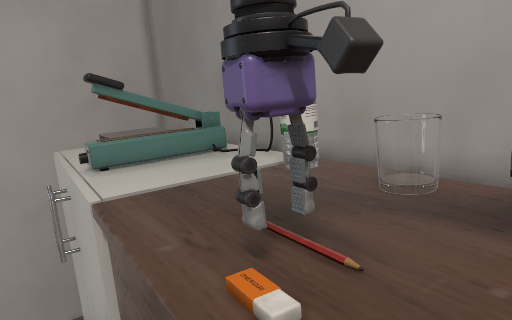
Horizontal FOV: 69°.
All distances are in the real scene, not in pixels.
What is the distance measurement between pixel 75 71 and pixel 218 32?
684 millimetres

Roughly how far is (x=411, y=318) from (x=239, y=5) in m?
0.23

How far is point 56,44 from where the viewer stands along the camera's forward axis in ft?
4.48

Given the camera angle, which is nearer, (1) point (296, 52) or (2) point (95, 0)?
(1) point (296, 52)

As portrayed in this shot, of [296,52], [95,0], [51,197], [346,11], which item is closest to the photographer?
[346,11]

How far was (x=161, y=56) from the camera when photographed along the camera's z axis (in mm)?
1463

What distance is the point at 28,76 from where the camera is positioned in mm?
1332

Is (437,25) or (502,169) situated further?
(437,25)

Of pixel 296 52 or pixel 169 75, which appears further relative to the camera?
pixel 169 75

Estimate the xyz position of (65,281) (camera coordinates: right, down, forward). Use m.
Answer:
(-0.745, 0.475, 1.470)

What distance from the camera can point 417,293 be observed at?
0.25 metres

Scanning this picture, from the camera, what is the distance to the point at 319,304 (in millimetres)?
246

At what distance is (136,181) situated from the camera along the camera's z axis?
2.203ft

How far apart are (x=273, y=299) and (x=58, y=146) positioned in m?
1.40

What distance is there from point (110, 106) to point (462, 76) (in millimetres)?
1310

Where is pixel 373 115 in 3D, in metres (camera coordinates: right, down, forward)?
(0.195, -0.074, 0.625)

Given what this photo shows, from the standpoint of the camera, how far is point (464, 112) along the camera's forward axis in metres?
0.49

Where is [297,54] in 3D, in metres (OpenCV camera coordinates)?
(0.029, -0.075, 0.265)

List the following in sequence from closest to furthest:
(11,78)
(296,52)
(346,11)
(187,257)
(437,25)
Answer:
(346,11) → (296,52) → (187,257) → (437,25) → (11,78)

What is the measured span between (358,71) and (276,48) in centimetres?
6.4

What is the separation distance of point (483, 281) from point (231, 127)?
0.86m

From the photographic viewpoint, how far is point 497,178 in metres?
0.47

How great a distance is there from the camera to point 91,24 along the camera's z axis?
4.654 feet
